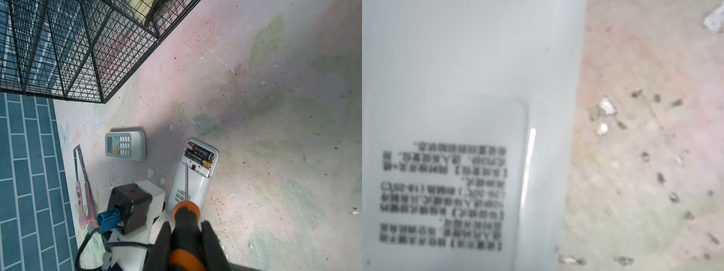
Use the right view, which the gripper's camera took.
Between the spot at <670, 19> and the spot at <562, 266>, what's the distance in inches? Tell me briefly.
Answer:
Just about 2.4 in.
What distance is the spot at <670, 19> from the camera at in inches? Tell me briefly.
Answer:
I'd estimate 3.9 in.
Tell me the distance between the camera and the spot at <637, 20>. Give it in inches. Tell me briefly.
Answer:
That's 3.8 in.
Estimate how far from the lens the spot at <429, 161> is. Give it in inches. Tell me briefly.
Answer:
2.8 in.
how about the spot at <636, 29>, is it farther than 3 in from the camera
Answer:
yes
